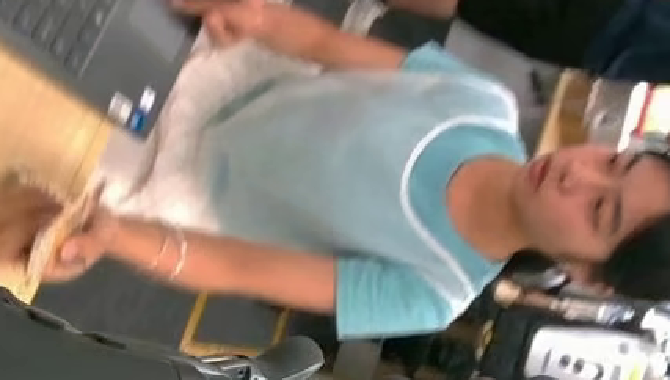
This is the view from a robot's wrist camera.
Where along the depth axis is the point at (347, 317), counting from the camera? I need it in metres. Around 0.837 metres.
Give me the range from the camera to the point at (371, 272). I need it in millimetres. Roughly 845 millimetres from the viewpoint.
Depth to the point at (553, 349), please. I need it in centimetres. Maybe 193.0 centimetres.
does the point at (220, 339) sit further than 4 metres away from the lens no
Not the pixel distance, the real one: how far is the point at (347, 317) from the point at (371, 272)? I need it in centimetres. It's about 6.3 centimetres.
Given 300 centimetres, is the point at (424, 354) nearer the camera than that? yes
